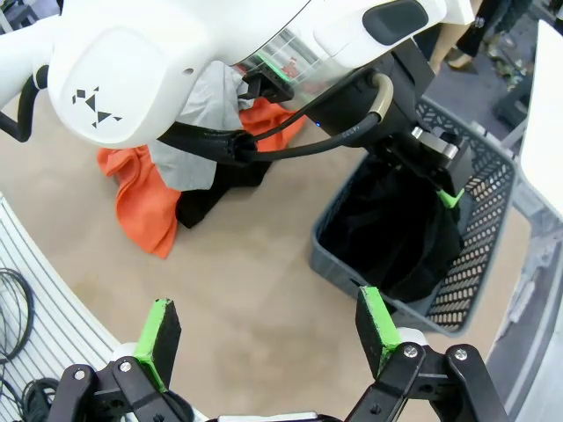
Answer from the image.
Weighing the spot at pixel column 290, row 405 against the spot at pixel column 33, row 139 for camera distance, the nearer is the spot at pixel column 290, row 405.
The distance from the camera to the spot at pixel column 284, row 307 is 17.4in.
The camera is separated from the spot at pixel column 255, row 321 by 17.1in.
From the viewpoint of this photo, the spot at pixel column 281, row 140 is 19.4in away.
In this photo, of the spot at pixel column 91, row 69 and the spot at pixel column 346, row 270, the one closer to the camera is the spot at pixel column 91, row 69.
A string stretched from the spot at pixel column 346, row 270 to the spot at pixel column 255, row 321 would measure 6.4in.
